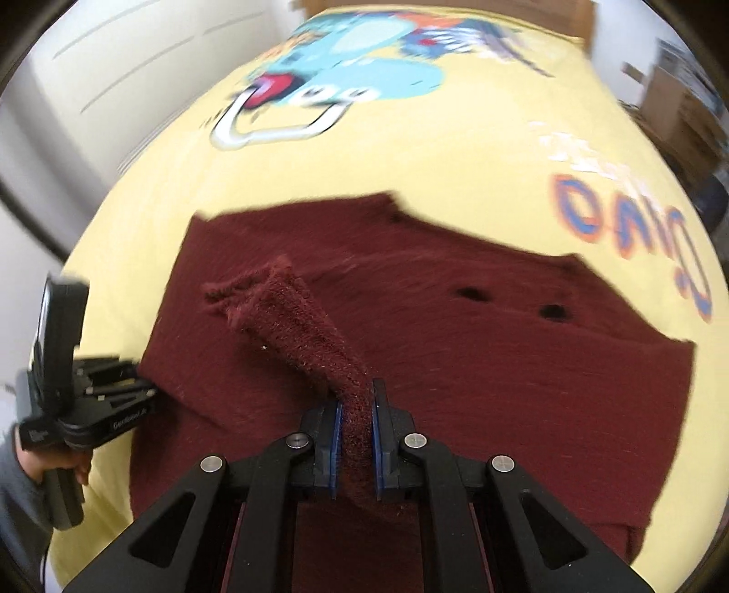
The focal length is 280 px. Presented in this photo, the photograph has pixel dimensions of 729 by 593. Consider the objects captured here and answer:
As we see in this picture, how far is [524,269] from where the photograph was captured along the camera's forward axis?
19.4cm

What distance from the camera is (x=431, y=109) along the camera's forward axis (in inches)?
12.80

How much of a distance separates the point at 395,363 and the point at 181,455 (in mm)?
171

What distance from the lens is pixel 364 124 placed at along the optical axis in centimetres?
31.3

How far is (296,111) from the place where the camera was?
0.359 meters

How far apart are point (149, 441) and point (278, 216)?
22.6 centimetres

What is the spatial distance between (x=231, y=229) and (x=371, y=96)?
0.332 meters

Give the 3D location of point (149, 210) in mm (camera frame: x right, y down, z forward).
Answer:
(-304, -145, 307)

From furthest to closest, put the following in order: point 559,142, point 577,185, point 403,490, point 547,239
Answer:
point 559,142, point 577,185, point 547,239, point 403,490

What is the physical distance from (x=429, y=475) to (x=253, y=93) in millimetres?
660

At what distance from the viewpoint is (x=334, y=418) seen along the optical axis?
89mm

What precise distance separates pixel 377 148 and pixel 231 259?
0.202 metres

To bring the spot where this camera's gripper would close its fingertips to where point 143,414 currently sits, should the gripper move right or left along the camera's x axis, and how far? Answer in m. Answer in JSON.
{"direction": "left", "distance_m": 0.156}

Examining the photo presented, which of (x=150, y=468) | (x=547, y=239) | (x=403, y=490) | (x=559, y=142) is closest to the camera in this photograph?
(x=403, y=490)

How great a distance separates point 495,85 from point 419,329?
1.849ft

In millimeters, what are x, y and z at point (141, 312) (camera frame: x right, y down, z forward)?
(-227, 1, 230)

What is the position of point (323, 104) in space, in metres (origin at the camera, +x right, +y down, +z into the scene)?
(-0.057, -0.331, 0.361)

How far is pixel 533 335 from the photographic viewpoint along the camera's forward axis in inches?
6.72

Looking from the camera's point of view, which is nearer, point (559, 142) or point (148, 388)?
point (148, 388)

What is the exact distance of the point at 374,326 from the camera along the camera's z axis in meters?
0.186

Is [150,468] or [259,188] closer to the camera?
[150,468]

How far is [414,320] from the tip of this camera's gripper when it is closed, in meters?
0.072

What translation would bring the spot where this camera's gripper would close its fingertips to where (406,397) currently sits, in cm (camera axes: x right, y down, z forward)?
(2.8, 1.7, 3.7)

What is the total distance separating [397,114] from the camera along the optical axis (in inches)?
12.64

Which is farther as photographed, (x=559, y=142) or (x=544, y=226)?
(x=559, y=142)

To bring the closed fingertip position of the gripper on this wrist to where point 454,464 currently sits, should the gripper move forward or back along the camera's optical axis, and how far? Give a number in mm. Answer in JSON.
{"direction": "back", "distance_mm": 65}

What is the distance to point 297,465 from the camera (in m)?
0.069
